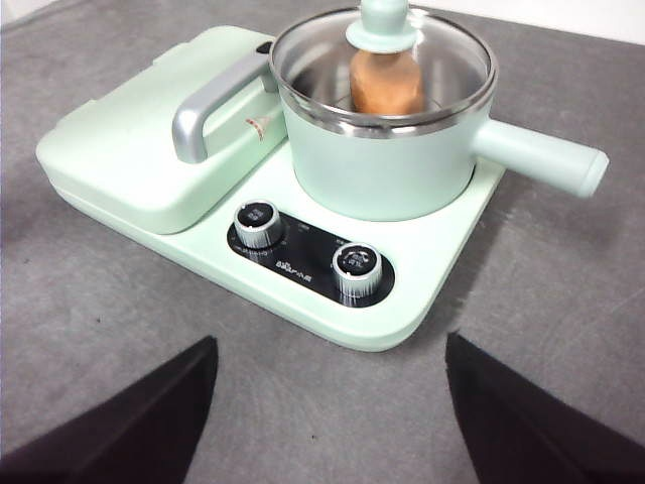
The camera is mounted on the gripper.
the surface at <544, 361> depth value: 32.6 cm
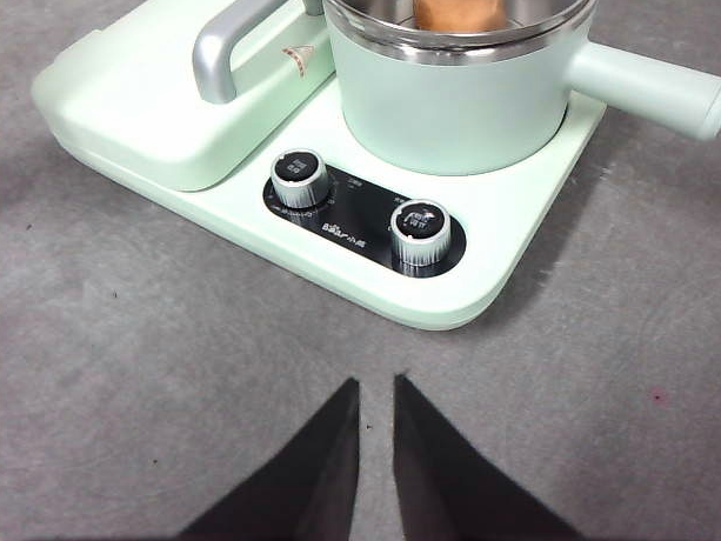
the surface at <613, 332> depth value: 32.1 cm
